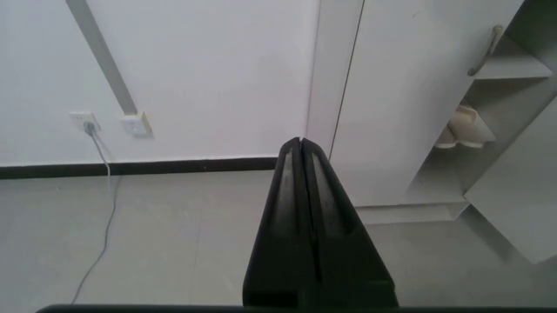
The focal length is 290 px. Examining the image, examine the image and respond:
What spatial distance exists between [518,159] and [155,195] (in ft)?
4.350

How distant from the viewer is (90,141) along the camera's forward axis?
1.140m

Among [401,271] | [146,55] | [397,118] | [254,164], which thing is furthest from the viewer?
[254,164]

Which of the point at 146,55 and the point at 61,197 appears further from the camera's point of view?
the point at 61,197

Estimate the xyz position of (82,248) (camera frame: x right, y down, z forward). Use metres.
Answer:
(-0.753, 0.350, 1.104)

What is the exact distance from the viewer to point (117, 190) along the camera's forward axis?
1254 mm

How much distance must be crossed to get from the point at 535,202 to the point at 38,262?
1727 mm

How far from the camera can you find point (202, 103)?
40.31 inches

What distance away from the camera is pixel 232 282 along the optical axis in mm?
1032

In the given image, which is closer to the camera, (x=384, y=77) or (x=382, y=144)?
(x=384, y=77)

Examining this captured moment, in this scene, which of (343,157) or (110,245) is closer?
(343,157)

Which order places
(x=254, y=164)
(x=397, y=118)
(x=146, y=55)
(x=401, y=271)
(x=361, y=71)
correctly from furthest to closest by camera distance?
(x=254, y=164) → (x=401, y=271) → (x=146, y=55) → (x=397, y=118) → (x=361, y=71)

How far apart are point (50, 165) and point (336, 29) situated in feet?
4.337

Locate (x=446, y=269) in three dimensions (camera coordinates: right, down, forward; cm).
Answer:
(64.7, 42.1, 107.2)

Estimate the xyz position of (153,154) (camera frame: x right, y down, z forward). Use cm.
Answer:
(-51.9, -1.8, 121.3)

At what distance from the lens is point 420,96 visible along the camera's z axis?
0.649 metres

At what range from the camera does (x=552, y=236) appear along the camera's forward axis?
0.854 metres

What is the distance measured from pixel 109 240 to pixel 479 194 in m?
1.402

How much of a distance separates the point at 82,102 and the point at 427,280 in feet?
4.603

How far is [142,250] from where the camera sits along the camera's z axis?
1.098 m

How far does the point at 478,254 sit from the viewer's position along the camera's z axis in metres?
1.109

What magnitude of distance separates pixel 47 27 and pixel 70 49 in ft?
0.235

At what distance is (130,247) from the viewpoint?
43.52 inches
